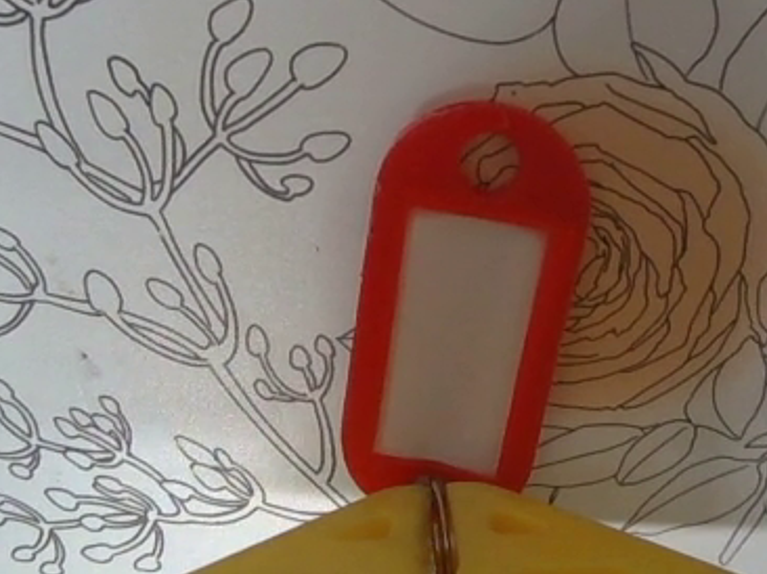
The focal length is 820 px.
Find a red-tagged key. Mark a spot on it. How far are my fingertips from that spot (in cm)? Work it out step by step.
Where the fingertips would meet: at (439, 520), depth ≈ 9.3 cm
Red-tagged key: at (472, 262), depth ≈ 8.5 cm
Ahead = object depth − fingertip depth = 8.5 − 9.3 = -0.8 cm
Right of the fingertips ≈ 0.3 cm
Down from the fingertips ≈ -3.0 cm
Distance = √(ahead² + right² + down²) = √((-0.8)² + 0.3² + (-3.0)²) = 3.1 cm
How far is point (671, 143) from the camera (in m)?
0.082
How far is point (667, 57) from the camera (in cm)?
7.9
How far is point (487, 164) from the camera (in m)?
0.084
